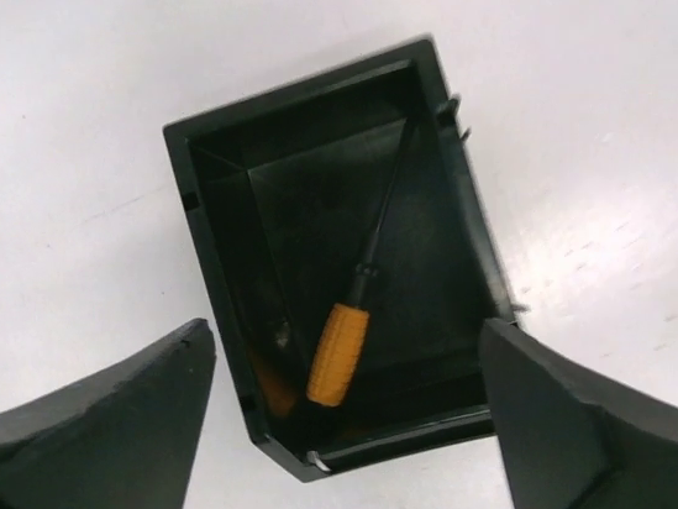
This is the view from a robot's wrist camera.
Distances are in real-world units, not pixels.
[request] Distance between the spot at column 129, row 9 and the spot at column 121, row 368 please
Answer in a sentence.
[reply] It comes to 28.2cm.
[request] Distance between the spot at column 73, row 445 and the spot at column 635, row 17 please
Answer in a sentence.
[reply] It comes to 31.9cm.
[request] Distance between the spot at column 427, row 239 and the spot at column 464, row 11 please
Answer in a sentence.
[reply] It comes to 12.6cm.
